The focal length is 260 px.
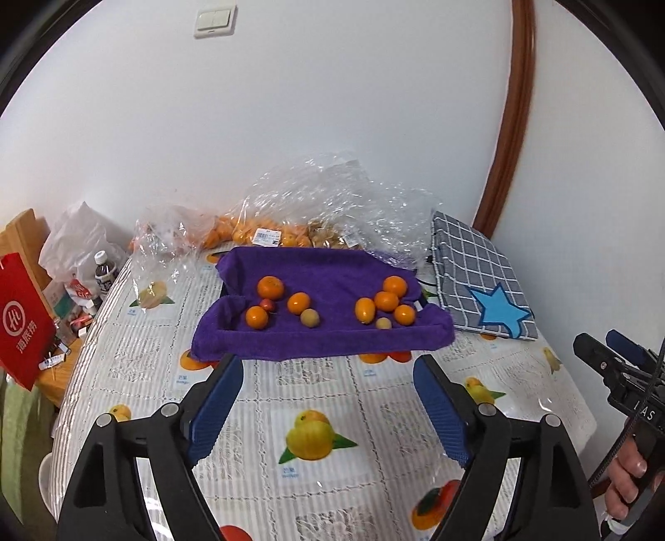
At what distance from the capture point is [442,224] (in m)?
0.554

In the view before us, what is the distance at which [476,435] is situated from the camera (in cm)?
6.3

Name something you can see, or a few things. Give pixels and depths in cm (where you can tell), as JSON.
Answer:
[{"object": "small tan fruit", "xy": [383, 323], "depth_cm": 37.3}, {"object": "blue star", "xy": [500, 311], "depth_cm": 43.2}, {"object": "red paper bag", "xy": [23, 321]}, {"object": "bottle", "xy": [104, 271]}, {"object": "purple towel", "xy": [333, 337], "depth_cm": 32.7}, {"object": "small red fruit", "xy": [267, 305], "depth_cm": 36.8}]

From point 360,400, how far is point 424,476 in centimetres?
12.8

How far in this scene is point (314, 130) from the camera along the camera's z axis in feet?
1.627

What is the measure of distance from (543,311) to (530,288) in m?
0.079

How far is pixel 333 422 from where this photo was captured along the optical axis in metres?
0.266

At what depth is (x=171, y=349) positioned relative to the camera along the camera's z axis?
0.984 ft

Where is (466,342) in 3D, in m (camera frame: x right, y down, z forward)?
(0.237, 0.092, 0.387)

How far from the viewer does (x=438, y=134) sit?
1.755 feet

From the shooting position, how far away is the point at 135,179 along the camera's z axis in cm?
45.9

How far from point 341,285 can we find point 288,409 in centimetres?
24.2

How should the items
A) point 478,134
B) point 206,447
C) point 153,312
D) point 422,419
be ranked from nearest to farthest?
point 206,447, point 422,419, point 153,312, point 478,134

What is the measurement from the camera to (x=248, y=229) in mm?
518

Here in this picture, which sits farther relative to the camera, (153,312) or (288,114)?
(288,114)

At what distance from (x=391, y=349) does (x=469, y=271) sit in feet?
0.970

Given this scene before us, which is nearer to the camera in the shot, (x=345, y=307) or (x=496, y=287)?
(x=345, y=307)

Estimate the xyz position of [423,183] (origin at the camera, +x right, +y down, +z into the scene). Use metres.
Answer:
(0.257, -0.285, 0.622)
